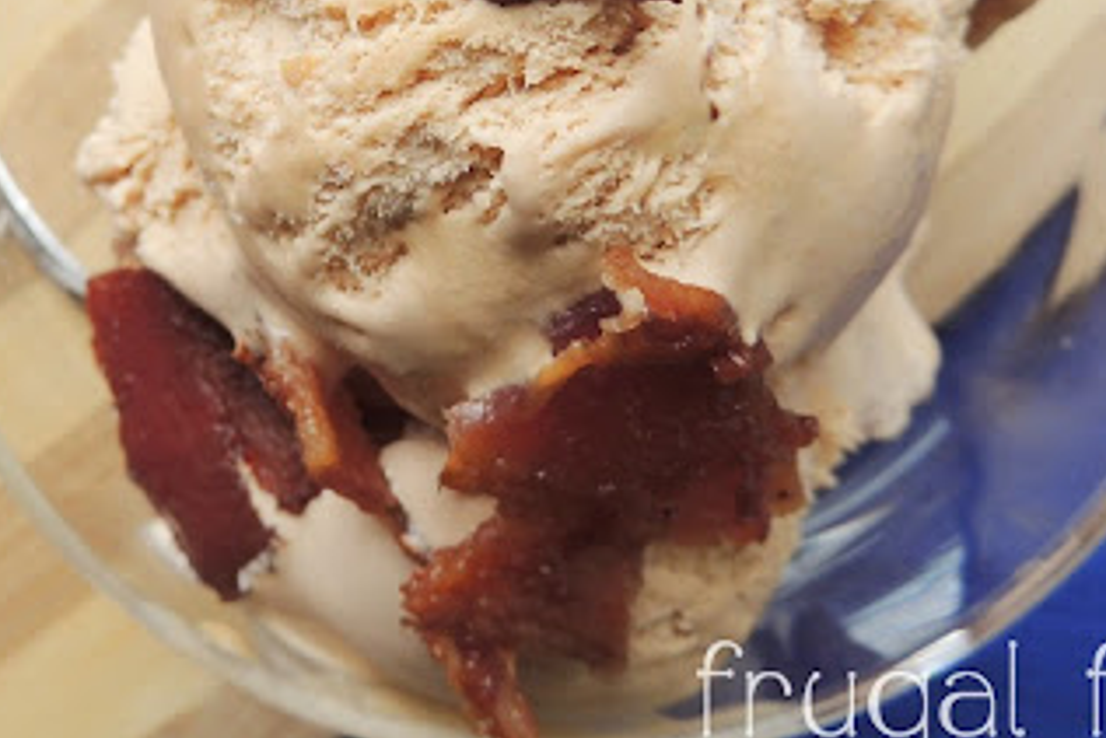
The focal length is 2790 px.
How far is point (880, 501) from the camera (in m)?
0.237
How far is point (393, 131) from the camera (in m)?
0.194
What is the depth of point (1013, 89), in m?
0.236
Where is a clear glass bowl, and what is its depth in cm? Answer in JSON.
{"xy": [1034, 155], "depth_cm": 23.6}
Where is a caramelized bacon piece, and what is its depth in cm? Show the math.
Position in the image: (600, 484)
Edges: (453, 683), (733, 316)
Apparent size = √((733 - 453)² + (683 - 316)²) = 462 px
Actual size ≈ 3.3 cm
Depth = focal length × actual size / apparent size = 2790 × 3.3 / 462 = 19.9 cm
